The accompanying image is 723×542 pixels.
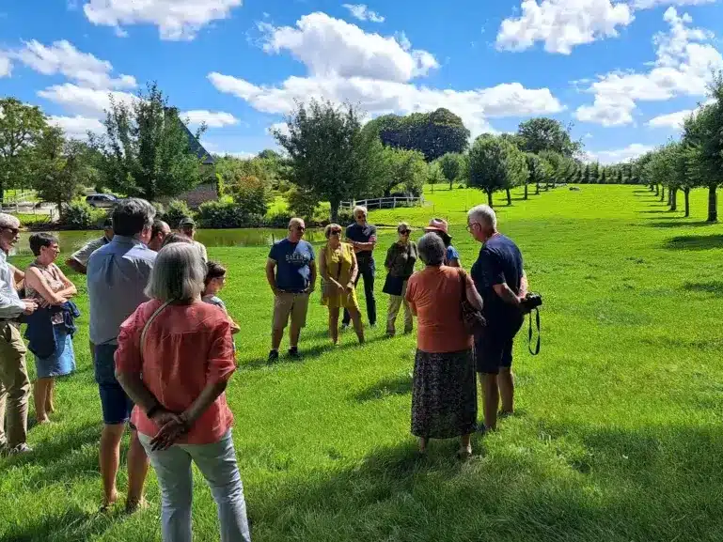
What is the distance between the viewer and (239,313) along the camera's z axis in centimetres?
1245

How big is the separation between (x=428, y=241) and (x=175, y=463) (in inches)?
101

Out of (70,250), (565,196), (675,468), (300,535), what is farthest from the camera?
(565,196)

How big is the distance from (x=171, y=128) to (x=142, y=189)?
14.0 ft

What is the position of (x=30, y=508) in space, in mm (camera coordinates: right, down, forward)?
(-2356, 1693, 3888)

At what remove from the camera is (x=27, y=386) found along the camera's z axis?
4916 mm

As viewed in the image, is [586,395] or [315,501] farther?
[586,395]

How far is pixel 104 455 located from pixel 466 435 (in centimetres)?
279

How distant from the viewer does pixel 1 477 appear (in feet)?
14.6

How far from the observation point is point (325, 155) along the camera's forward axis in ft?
133

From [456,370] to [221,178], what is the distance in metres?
61.9

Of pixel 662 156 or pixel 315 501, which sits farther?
pixel 662 156

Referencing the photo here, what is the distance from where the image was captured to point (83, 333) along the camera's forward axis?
10885mm

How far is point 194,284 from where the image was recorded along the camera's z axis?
287 cm

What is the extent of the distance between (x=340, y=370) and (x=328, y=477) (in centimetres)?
313

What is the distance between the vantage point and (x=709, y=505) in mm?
3754

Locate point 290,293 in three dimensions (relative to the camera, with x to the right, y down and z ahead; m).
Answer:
(-1.03, 0.32, 8.06)

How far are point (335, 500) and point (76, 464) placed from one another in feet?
7.68

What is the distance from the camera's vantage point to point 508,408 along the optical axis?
18.6 ft

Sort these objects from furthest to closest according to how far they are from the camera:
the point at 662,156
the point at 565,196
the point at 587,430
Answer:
the point at 565,196
the point at 662,156
the point at 587,430

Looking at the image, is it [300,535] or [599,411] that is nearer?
[300,535]

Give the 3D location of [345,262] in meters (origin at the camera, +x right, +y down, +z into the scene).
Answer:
(-0.26, -0.13, 8.82)

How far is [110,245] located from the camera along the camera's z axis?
12.5ft
